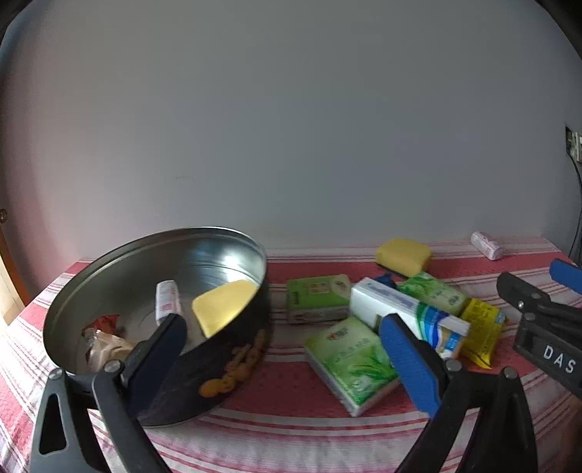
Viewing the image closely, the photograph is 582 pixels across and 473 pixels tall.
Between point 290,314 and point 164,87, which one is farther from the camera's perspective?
point 164,87

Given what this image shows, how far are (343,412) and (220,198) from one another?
12.78 inches

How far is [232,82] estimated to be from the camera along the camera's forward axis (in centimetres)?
27.7

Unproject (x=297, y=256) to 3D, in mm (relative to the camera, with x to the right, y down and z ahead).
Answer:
(10, 31, 359)

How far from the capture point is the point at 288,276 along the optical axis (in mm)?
314

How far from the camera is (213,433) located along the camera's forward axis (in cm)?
12.2

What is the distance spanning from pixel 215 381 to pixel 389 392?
5.09 inches

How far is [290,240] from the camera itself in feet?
1.241

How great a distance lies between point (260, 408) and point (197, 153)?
13.19 inches

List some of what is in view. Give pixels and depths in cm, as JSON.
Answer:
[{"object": "round tin", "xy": [96, 270], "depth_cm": 24.5}]

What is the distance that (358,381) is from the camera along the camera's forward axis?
5.12 inches

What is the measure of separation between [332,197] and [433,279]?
0.185 m

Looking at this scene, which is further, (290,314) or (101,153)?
(101,153)

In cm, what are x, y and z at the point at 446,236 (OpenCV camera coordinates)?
(27.3, -0.3, 35.3)

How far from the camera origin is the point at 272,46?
251 mm

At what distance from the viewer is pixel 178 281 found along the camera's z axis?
307mm

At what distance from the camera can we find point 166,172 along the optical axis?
1.111 feet
